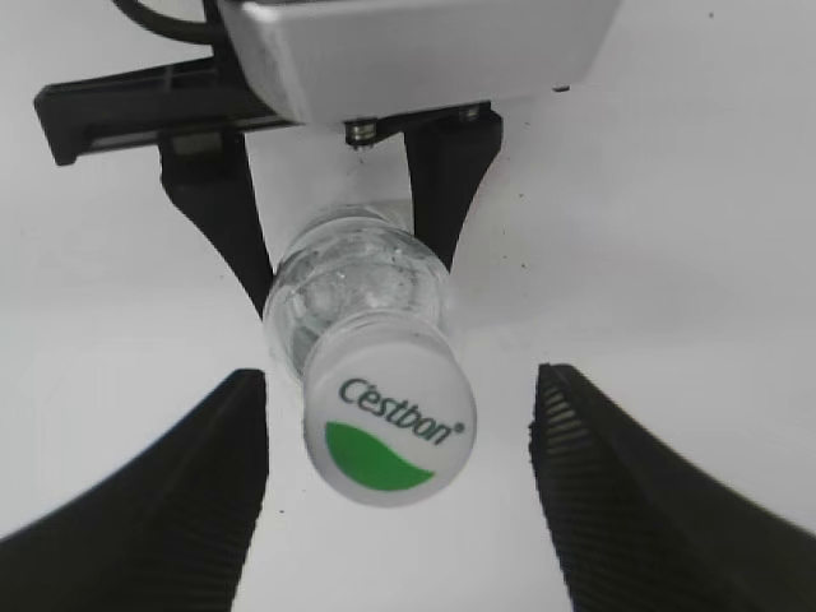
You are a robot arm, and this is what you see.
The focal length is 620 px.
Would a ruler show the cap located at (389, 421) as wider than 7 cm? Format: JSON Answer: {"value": false}
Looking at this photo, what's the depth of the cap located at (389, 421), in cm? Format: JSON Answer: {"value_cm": 11.1}
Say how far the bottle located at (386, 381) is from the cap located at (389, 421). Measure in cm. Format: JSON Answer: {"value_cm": 0.7}
